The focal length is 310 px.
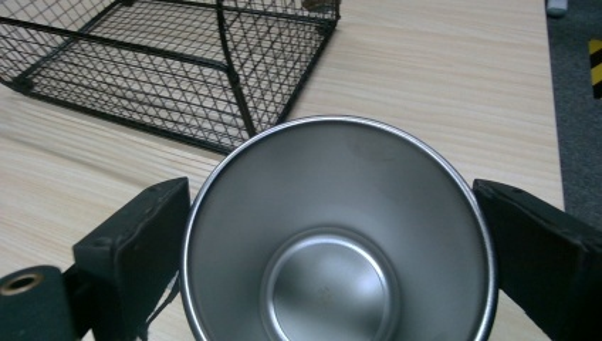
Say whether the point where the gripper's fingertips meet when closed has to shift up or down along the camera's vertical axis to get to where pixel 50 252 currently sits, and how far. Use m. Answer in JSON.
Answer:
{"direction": "down", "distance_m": 0.053}

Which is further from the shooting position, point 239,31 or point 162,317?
point 239,31

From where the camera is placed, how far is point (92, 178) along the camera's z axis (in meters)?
0.268

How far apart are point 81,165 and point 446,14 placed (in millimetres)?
418

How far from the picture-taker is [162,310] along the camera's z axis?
201 mm

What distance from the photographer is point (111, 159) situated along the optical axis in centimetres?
27.8

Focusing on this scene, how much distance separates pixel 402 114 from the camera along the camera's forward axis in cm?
27.9

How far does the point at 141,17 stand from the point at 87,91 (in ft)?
0.469

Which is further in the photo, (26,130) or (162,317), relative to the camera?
(26,130)

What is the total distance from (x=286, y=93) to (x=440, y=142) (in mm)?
148

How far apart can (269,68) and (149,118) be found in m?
0.129

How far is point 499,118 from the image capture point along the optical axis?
267 mm

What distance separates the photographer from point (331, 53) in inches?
13.23

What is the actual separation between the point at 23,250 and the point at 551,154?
0.419 m

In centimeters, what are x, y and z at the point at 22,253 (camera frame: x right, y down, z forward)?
(-21.2, 6.3, 23.4)

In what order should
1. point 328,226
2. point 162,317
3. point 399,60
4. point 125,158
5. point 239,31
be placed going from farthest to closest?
point 239,31, point 399,60, point 125,158, point 162,317, point 328,226

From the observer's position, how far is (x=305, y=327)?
0.096 meters

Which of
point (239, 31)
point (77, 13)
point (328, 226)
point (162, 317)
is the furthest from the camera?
point (77, 13)

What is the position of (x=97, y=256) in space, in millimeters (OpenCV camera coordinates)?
(-38, 16, 57)

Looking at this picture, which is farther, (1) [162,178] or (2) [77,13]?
(2) [77,13]

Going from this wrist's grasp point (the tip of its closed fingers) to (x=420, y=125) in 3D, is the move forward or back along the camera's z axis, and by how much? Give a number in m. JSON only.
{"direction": "forward", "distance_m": 0.157}

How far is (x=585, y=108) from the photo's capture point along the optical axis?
3.507 feet

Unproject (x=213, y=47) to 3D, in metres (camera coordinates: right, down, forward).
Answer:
(-0.100, -0.143, 0.355)

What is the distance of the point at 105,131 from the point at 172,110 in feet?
0.227

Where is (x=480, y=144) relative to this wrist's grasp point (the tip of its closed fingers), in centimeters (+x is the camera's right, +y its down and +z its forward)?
(14.1, -3.1, 14.1)

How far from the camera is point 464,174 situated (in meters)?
0.240

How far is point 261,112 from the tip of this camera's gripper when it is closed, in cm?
19.2
